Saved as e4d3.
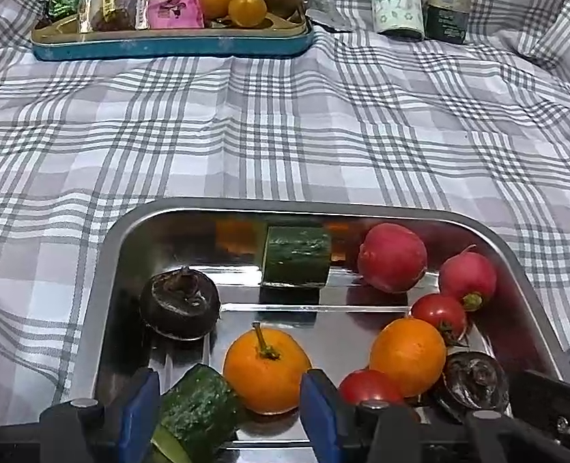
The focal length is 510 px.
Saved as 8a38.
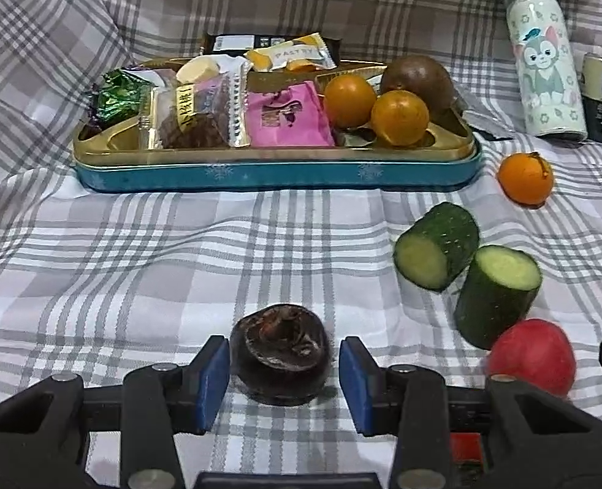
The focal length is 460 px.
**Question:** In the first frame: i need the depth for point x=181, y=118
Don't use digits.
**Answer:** Four hundred one millimetres

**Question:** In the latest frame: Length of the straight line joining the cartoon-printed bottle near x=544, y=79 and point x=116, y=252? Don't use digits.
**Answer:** Four hundred millimetres

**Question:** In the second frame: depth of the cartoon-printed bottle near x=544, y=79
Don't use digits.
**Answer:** Three hundred seventy-six millimetres

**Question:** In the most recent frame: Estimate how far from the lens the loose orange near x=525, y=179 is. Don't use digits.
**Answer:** Two hundred ninety-three millimetres

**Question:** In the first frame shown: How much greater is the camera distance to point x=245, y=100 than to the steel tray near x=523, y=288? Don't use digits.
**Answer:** One hundred forty-five millimetres

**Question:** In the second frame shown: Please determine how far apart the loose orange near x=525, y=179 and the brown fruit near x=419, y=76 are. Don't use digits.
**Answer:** One hundred twelve millimetres

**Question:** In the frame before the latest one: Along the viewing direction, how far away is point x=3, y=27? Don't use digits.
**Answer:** Four hundred sixty-eight millimetres

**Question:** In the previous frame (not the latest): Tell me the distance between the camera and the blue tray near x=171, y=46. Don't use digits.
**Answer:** Four hundred eighty-four millimetres

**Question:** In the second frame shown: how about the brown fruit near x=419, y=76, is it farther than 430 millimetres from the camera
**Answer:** No

